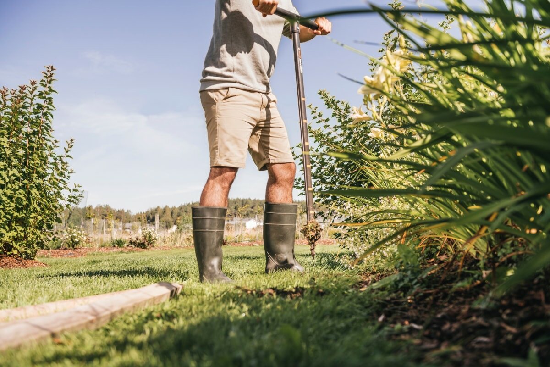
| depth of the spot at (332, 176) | 368cm |
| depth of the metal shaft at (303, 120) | 284cm |
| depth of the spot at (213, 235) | 237cm |
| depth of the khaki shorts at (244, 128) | 249cm |
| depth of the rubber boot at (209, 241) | 236cm |
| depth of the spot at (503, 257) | 157cm |
